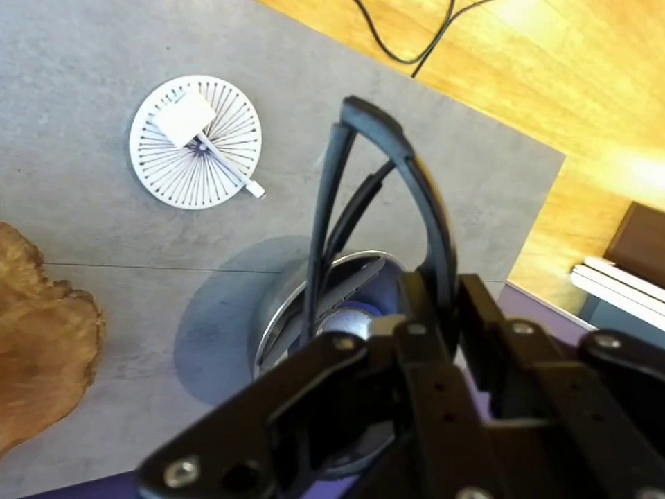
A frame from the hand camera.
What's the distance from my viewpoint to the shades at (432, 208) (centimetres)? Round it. 14 cm.
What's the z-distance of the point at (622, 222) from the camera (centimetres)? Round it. 377 cm.
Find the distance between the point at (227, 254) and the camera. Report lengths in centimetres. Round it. 47 cm.
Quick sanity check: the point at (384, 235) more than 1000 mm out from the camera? No.
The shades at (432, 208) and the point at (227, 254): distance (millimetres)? 350 mm.
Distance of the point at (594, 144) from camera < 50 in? No.
